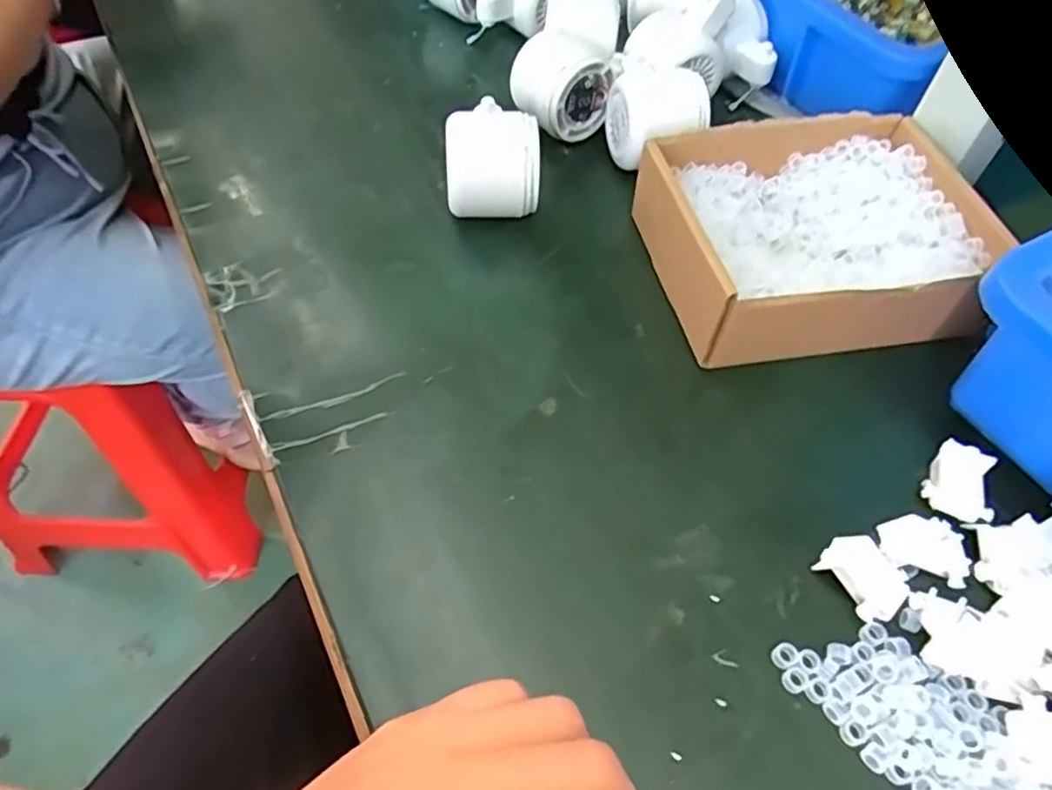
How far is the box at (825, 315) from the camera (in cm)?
37.9
